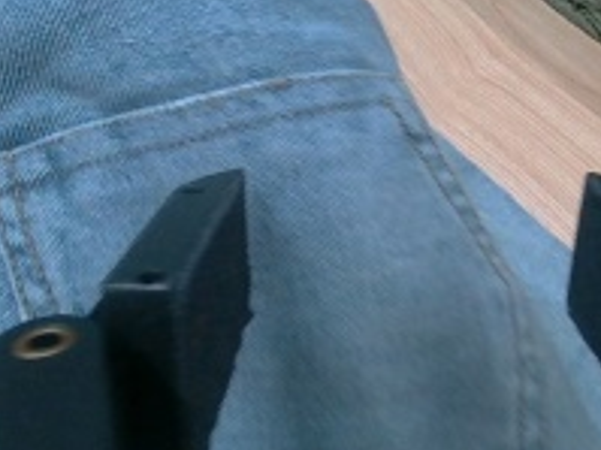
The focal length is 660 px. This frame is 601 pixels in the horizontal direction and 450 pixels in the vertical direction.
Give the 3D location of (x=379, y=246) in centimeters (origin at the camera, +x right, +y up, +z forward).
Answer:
(1.5, -0.4, 12.5)

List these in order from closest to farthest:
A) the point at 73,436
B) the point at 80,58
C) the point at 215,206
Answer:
the point at 73,436, the point at 215,206, the point at 80,58

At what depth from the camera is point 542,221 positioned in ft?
0.790

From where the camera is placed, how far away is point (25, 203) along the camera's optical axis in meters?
0.129

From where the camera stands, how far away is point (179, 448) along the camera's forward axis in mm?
72

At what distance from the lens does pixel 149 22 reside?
0.455 feet

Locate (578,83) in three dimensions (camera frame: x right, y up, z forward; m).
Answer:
(0.124, 0.063, 0.282)

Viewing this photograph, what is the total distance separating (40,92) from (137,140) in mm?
26

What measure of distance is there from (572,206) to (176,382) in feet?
0.691

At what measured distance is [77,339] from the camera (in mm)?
69

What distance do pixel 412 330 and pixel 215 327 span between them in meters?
0.048

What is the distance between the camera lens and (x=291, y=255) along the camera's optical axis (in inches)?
4.88

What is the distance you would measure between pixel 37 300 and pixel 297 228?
4.8cm

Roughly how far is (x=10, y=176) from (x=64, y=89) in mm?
21

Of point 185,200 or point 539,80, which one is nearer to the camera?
point 185,200

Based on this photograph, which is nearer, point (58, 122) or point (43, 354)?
point (43, 354)

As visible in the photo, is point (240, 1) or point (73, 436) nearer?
point (73, 436)

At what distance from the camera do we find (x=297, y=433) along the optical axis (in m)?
0.116

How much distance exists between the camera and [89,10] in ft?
0.455

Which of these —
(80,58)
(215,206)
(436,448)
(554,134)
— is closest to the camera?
(215,206)

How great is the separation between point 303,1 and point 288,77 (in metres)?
0.025

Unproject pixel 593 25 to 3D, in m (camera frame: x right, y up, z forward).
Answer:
(0.139, 0.094, 0.297)

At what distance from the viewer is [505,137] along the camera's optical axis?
26.3 cm
